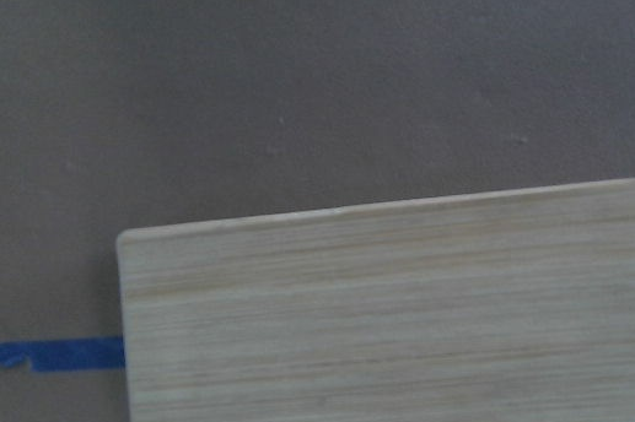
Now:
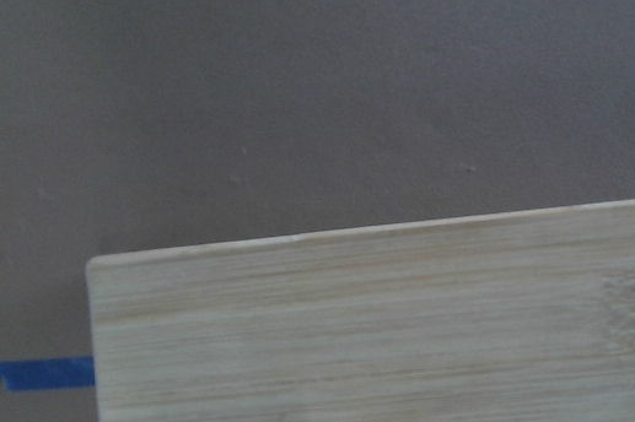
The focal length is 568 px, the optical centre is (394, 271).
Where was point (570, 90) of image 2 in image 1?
[630, 56]
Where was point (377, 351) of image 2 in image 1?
[424, 332]
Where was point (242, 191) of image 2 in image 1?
[278, 164]
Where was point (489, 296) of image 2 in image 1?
[545, 274]
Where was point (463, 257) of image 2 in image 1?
[517, 231]
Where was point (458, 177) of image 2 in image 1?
[508, 149]
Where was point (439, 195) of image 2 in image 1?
[487, 168]
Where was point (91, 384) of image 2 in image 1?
[120, 365]
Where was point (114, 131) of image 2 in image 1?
[145, 101]
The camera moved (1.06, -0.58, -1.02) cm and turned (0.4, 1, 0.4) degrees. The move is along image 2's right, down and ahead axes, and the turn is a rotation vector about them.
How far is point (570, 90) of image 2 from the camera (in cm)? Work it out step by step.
In image 1: (630, 56)
Lens distortion: small
Corrected for the turn = (630, 56) rotated by (-0.4, -1, -0.4) degrees = (616, 60)
Parallax in x = 616 - 570 = 46 px
Pixels from centre = 616 - 394 = 222 px
Depth = (focal length · move right - pixels from centre · move ahead) / parallax = (568 · 1.06 - 222 · (-1.02)) / 46 = (602.08 - (-226.44)) / 46 = 828.52 / 46 = 18.0 cm
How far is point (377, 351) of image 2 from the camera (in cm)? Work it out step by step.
In image 1: (424, 332)
Lens distortion: small
Corrected for the turn = (424, 332) rotated by (-0.4, -1, -0.4) degrees = (415, 336)
Parallax in x = 415 - 377 = 38 px
Pixels from centre = 415 - 394 = 21 px
Depth = (focal length · move right - pixels from centre · move ahead) / parallax = (568 · 1.06 - 21 · (-1.02)) / 38 = (602.08 - (-21.42)) / 38 = 623.5 / 38 = 16.4 cm
